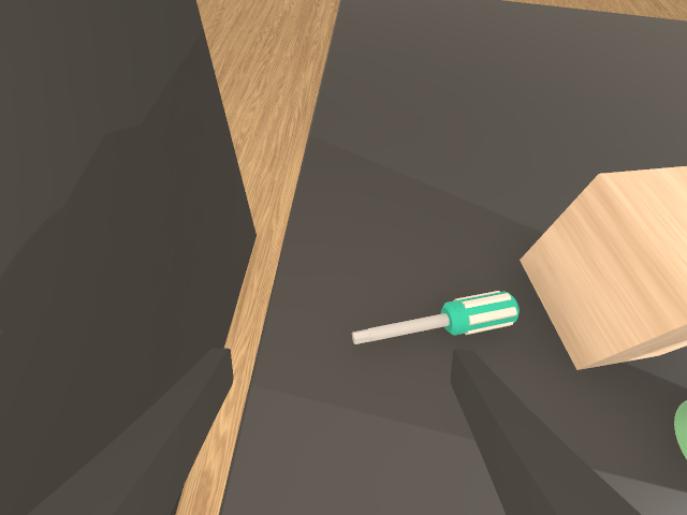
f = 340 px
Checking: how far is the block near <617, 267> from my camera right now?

Roughly 18.3 centimetres.

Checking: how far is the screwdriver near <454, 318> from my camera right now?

Roughly 21.2 centimetres.

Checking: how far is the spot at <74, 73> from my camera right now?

Roughly 34.9 centimetres.

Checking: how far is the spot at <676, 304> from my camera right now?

Roughly 15.6 centimetres.

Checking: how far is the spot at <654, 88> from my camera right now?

Roughly 41.0 centimetres.

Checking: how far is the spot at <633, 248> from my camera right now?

Roughly 17.3 centimetres.

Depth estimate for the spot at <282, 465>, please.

Looks like 18.2 centimetres.

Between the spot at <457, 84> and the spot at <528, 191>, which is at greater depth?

The spot at <457, 84> is the farther one.

